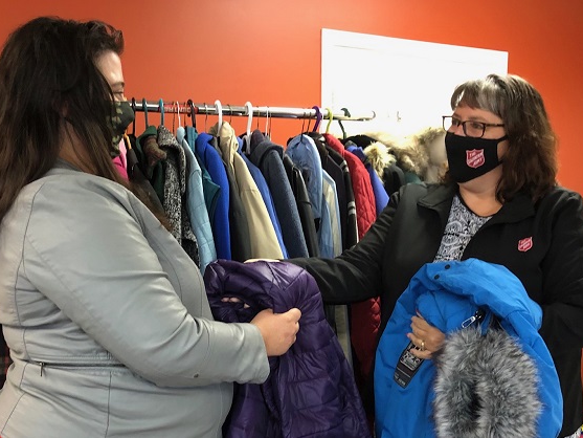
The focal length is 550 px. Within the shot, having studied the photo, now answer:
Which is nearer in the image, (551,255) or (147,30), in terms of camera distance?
(551,255)

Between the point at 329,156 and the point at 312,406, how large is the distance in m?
0.86

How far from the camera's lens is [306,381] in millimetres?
1242

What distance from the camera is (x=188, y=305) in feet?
3.50

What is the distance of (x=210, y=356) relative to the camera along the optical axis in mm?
983

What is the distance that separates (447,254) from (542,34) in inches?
93.8

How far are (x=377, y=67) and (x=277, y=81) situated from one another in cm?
56

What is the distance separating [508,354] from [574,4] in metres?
3.01

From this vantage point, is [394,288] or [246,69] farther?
[246,69]

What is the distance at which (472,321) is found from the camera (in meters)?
1.21

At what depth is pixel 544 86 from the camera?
3347 mm

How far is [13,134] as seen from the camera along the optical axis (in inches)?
36.9

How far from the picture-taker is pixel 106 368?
0.97m

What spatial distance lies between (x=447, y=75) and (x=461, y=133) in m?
1.53

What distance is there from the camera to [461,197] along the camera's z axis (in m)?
1.63

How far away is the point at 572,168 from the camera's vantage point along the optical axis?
348 centimetres

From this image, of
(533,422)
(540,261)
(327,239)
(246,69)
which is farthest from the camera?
(246,69)

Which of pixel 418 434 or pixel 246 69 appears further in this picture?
pixel 246 69

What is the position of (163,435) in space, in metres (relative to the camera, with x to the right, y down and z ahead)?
(-0.24, 0.40, 1.01)

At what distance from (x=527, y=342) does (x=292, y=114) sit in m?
1.05

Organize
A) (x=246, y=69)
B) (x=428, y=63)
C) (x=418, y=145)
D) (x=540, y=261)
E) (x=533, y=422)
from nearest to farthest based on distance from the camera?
1. (x=533, y=422)
2. (x=540, y=261)
3. (x=418, y=145)
4. (x=246, y=69)
5. (x=428, y=63)

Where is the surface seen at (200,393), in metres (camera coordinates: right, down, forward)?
(-0.18, 0.34, 1.07)

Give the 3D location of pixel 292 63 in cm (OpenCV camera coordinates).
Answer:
(0, -73, 257)
